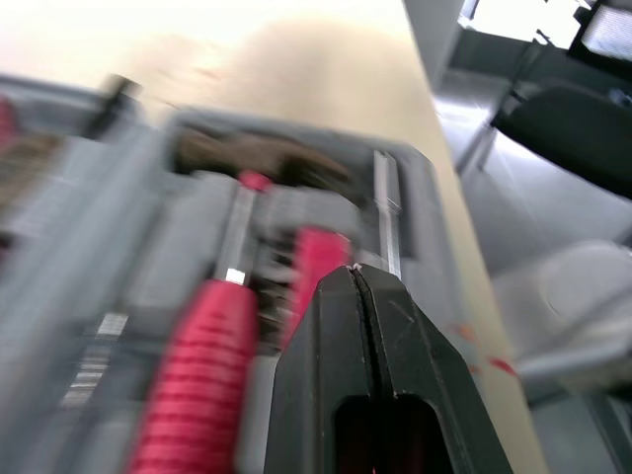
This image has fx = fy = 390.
pixel (x=399, y=244) z distance from camera = 14 centimeters.
measured depth of the pink handles at (x=202, y=365) = 10 centimeters.
depth reading for pixel (x=39, y=428) = 9 centimeters.
distance camera to pixel (x=216, y=326) = 10 centimeters.
farther from lens, pixel (x=150, y=194) or pixel (x=291, y=369) = Pixel (x=150, y=194).
pixel (x=399, y=230) depth (from camera) = 15 centimeters.
measured depth of pixel (x=286, y=197) = 14 centimeters.
3D dist pixel (x=39, y=428) to the pink handles at (x=202, y=365) = 4 centimeters.
